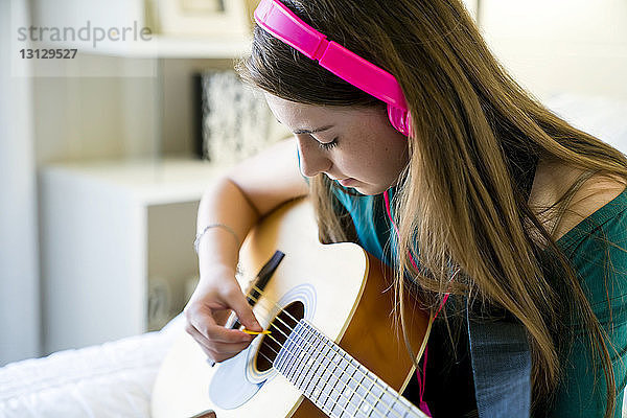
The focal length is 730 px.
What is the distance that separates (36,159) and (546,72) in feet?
4.12

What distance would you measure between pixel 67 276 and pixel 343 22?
4.28 ft

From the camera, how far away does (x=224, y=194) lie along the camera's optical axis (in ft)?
4.00

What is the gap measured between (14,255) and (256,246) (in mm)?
887

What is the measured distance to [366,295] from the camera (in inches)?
33.5

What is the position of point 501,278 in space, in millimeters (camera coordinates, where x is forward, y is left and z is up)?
(764, -197, -73)

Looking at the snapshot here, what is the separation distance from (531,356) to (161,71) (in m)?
1.15

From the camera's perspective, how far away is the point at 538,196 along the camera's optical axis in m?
0.83

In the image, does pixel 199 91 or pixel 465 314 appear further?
pixel 199 91

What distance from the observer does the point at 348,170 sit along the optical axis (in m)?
0.84

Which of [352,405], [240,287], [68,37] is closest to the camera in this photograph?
[352,405]

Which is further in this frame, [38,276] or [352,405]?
[38,276]

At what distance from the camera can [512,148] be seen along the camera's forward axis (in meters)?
0.83

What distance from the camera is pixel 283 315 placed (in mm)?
998

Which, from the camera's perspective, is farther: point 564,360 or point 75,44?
point 75,44

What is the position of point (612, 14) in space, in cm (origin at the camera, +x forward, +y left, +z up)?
(158, -65, 42)

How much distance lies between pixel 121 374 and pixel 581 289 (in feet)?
2.38

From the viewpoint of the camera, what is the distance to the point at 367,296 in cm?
85

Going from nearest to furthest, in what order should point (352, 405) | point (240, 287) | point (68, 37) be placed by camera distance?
point (352, 405), point (240, 287), point (68, 37)

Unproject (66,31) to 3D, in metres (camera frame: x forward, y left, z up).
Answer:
(1.69, 0.57, 0.41)

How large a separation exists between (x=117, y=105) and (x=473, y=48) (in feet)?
3.88

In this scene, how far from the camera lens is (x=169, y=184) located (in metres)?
1.72

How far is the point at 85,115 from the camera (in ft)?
5.97
